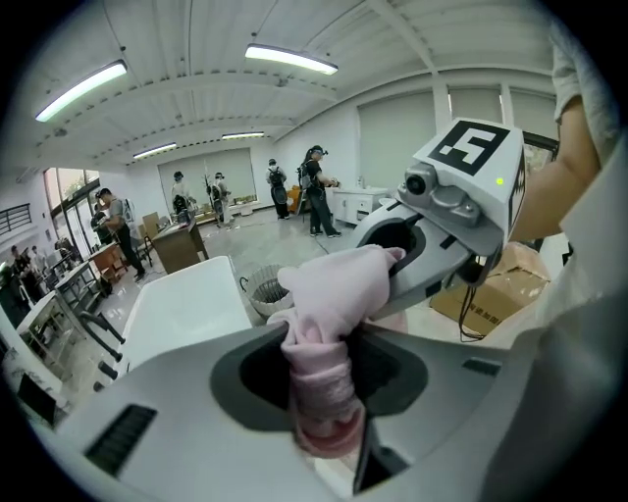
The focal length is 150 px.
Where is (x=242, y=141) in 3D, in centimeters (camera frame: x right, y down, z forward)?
(-272.4, -414.3, 458.4)

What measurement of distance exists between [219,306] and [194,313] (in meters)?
0.22

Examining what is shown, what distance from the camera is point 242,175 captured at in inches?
200.86

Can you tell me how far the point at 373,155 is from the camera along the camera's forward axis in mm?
2631

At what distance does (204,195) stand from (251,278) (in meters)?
5.41

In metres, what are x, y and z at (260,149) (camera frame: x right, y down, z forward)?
(-2.143, -4.013, 5.048)

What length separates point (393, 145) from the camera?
2229mm

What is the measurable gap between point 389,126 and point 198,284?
12.055 ft

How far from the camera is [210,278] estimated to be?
1.07 metres

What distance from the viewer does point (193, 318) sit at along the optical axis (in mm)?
971

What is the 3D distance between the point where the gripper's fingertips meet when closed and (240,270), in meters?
2.18

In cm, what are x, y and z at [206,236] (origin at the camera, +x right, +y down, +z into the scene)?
(-296.2, -36.9, 354.8)

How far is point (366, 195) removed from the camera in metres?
2.47

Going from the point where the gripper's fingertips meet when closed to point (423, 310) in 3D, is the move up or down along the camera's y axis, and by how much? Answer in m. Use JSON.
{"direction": "down", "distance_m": 0.503}

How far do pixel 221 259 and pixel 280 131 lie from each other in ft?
18.70

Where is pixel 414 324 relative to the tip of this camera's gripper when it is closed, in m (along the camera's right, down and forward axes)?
(0.843, 0.578, 0.937)

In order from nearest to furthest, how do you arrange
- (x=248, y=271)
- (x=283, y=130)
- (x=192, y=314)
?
(x=192, y=314) < (x=248, y=271) < (x=283, y=130)

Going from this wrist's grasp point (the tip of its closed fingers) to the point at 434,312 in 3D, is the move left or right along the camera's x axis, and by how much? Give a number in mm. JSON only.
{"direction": "right", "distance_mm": 1086}

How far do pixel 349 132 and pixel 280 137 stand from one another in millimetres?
3363

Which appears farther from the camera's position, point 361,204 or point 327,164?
point 327,164

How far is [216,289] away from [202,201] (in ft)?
17.30

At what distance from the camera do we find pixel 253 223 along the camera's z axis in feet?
13.80

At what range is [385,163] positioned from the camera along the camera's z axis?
8.207 ft

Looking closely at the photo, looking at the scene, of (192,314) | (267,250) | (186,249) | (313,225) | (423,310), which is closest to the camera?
(192,314)

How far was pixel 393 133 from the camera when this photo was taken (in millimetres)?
2130

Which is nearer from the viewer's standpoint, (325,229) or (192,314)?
(192,314)
